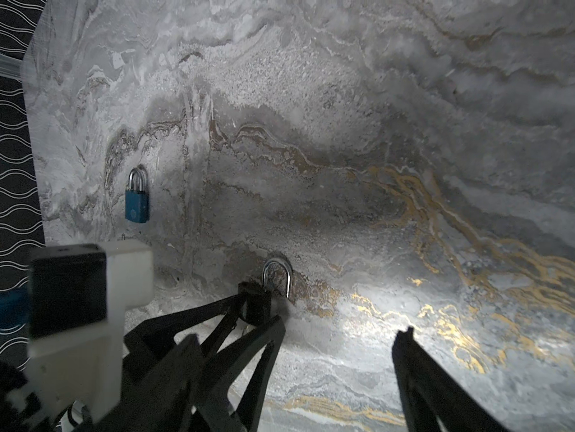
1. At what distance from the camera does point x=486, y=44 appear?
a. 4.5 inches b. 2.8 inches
a
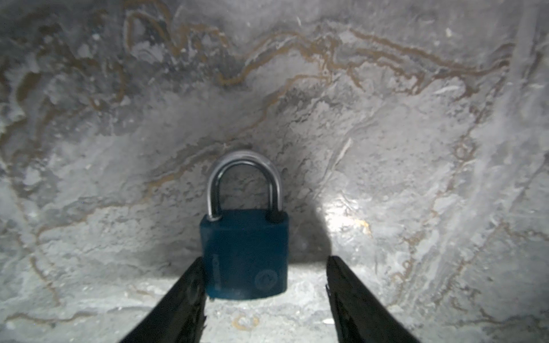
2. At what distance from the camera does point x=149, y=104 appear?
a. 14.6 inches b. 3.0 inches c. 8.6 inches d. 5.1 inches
b
